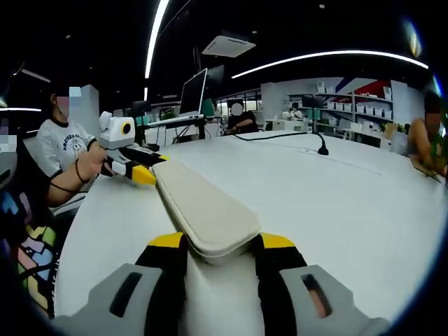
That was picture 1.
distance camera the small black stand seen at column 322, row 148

Maybe 14.3 in.

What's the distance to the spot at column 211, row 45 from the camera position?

It's roughly 88.0 in from the lens.

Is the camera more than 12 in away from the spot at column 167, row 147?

yes

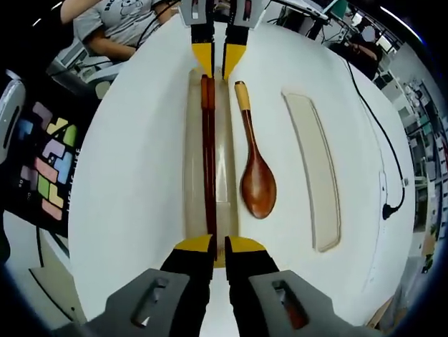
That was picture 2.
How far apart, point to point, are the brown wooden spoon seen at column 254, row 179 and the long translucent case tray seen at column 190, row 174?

2.7 in or so.

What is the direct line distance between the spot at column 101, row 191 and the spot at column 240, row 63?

Around 11.1 in.

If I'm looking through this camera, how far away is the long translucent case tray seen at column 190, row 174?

Estimated at 6.2 in.

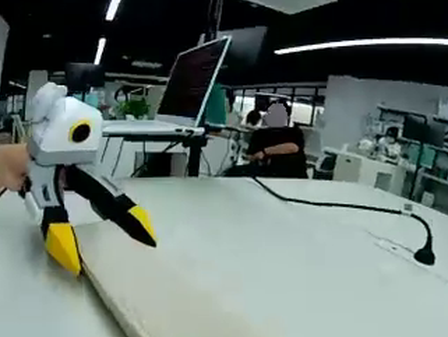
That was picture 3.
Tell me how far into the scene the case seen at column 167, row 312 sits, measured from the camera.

That's 7.1 in.

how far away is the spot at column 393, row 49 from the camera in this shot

The spot at column 393, row 49 sits about 163.4 in away.

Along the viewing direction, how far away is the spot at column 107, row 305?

About 7.3 in from the camera.

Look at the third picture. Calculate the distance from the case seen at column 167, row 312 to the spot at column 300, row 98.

Estimated: 242.5 in.

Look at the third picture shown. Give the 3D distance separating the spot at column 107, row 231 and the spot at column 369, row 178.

approx 130.5 in

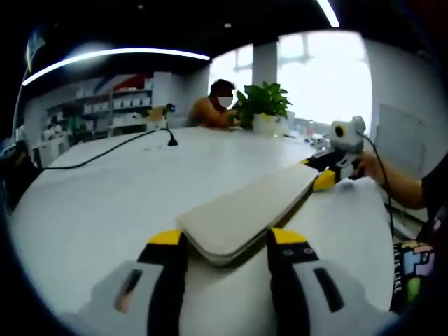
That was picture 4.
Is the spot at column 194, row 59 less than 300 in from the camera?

yes

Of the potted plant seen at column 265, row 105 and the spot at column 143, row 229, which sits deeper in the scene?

It's the potted plant seen at column 265, row 105.

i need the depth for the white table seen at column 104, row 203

Maybe 5.6 in.

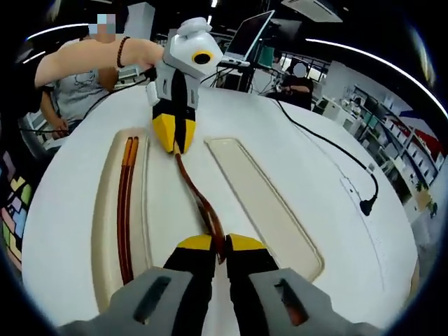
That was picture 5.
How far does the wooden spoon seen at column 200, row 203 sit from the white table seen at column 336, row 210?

Somewhere around 8.3 in.

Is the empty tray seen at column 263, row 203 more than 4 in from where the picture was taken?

yes

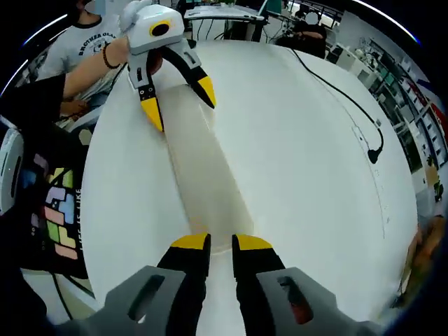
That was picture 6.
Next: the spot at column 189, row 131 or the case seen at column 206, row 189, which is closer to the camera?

The case seen at column 206, row 189 is closest.

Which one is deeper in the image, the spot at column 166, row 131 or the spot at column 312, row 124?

The spot at column 312, row 124 lies farther out.

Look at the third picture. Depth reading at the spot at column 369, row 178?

Its depth is about 121.6 in.

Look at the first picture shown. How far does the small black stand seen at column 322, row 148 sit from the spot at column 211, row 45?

~122.6 in

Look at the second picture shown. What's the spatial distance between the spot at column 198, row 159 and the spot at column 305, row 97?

The distance is about 8.0 in.

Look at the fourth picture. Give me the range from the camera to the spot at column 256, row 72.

Its depth is about 101.5 in.

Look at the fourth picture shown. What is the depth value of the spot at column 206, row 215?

Close to 4.3 in.

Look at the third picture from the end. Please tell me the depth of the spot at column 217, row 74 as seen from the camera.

Estimated at 137.8 in.

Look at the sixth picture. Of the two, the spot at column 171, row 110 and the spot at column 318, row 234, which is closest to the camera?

It looks like the spot at column 318, row 234 is nearer.

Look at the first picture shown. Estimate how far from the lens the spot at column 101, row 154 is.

About 9.2 in from the camera.

